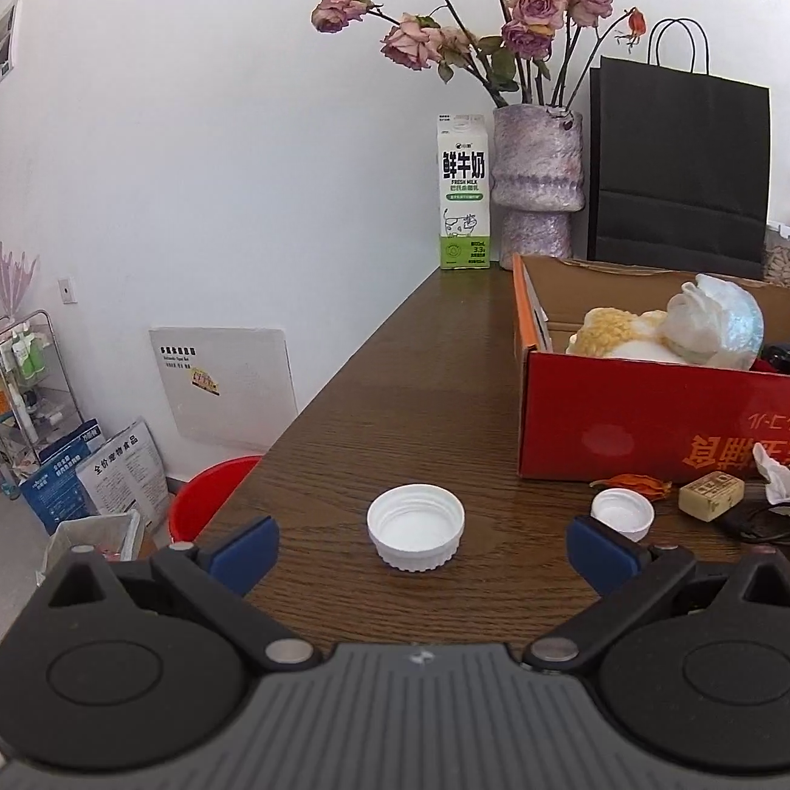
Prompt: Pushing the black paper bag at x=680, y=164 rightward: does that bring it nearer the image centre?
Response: No.

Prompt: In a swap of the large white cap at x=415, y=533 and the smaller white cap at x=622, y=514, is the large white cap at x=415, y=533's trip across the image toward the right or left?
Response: Right.

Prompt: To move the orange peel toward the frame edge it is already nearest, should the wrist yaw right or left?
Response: Left.

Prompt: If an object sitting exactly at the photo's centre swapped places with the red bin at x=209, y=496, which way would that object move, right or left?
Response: Left.

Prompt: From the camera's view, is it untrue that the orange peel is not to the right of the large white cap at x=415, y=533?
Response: Yes.

